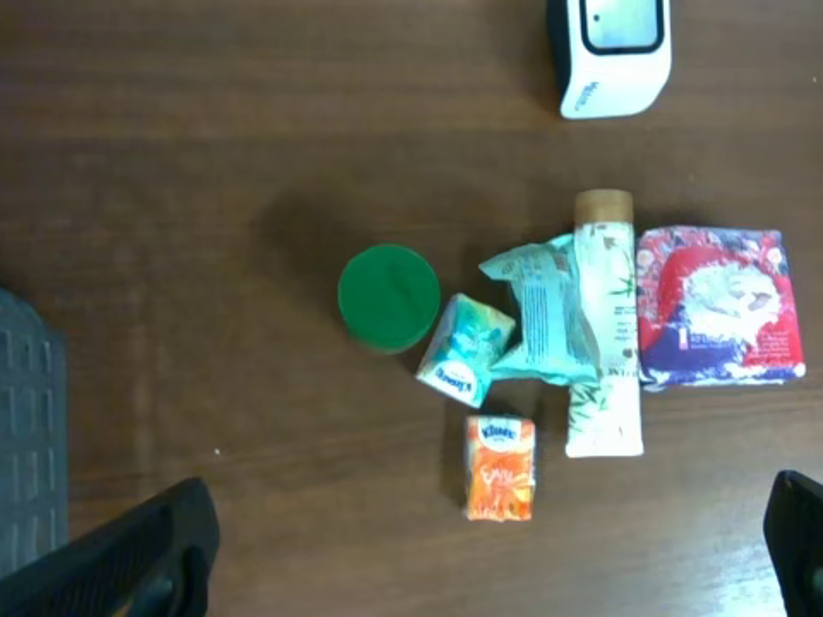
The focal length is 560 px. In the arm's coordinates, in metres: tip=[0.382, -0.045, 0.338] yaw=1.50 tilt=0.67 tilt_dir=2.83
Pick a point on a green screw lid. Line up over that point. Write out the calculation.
Green screw lid: pixel (388, 288)
Going straight down, the gripper lands at: (409, 437)
Offset right in the picture: about -0.021 m
Offset up in the picture: about 0.097 m
Picture right, in the arm's axes = (cos(yaw), sin(yaw)) = (cos(1.50), sin(1.50)) = (0.071, 0.997)
Picture up, in the arm's axes = (-sin(yaw), cos(yaw)) = (-0.997, 0.071)
Move = offset right * picture right + offset up * picture up = -0.021 * (0.071, 0.997) + 0.097 * (-0.997, 0.071) = (-0.098, -0.014) m
New position = tip + move = (0.382, -0.045) + (-0.098, -0.014) = (0.284, -0.059) m
Length of the move = sqrt((-0.098)^2 + (-0.014)^2) = 0.099 m
Lined up before the move (within 0.02 m)? 0.099 >= 0.02, so no
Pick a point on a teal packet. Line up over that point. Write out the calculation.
Teal packet: pixel (552, 357)
Going straight down, the gripper lands at: (409, 437)
Offset right in the picture: about 0.099 m
Offset up in the picture: about 0.059 m
Picture right, in the arm's axes = (cos(yaw), sin(yaw)) = (cos(1.50), sin(1.50)) = (0.071, 0.997)
Picture up, in the arm's axes = (-sin(yaw), cos(yaw)) = (-0.997, 0.071)
Move = offset right * picture right + offset up * picture up = 0.099 * (0.071, 0.997) + 0.059 * (-0.997, 0.071) = (-0.052, 0.103) m
New position = tip + move = (0.382, -0.045) + (-0.052, 0.103) = (0.330, 0.058) m
Length of the move = sqrt((-0.052)^2 + 0.103^2) = 0.115 m
Lined up before the move (within 0.02 m)? 0.115 >= 0.02, so no
